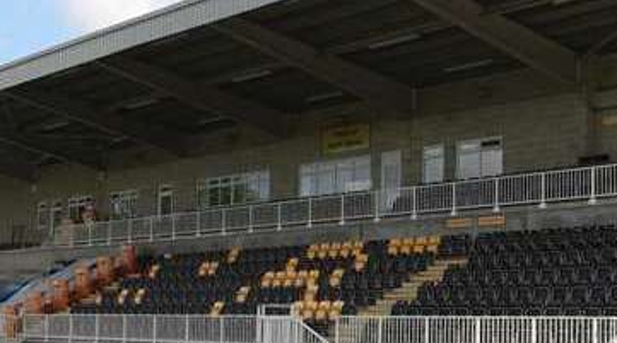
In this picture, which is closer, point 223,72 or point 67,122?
point 223,72

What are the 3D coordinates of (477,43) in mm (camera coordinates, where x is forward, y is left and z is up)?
(31131, -4390, 3325)

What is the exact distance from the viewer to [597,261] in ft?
80.6

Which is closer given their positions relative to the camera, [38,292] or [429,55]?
[429,55]

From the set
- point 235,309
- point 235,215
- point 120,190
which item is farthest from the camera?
point 120,190

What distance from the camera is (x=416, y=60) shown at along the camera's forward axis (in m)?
33.1

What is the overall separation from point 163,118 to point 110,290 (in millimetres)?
7510

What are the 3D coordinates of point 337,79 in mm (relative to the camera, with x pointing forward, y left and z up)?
(33183, -804, 2555)

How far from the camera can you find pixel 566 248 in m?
26.1

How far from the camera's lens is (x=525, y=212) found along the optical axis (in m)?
28.7

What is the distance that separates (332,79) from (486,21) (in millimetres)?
6105

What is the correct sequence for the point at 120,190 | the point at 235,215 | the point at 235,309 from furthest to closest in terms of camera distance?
the point at 120,190
the point at 235,215
the point at 235,309

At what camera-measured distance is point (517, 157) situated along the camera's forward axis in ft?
107

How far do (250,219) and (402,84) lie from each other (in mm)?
6318

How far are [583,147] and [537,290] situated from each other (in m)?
7.48

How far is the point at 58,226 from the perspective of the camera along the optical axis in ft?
161

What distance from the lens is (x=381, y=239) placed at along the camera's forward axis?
105 ft

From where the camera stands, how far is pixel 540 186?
28.4m

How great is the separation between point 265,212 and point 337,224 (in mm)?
3709

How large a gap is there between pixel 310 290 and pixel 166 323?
375 centimetres

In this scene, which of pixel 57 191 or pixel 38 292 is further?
pixel 57 191

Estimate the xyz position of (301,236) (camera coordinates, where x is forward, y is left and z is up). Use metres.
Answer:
(35.35, 0.20, -1.92)

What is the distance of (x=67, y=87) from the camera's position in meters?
39.3
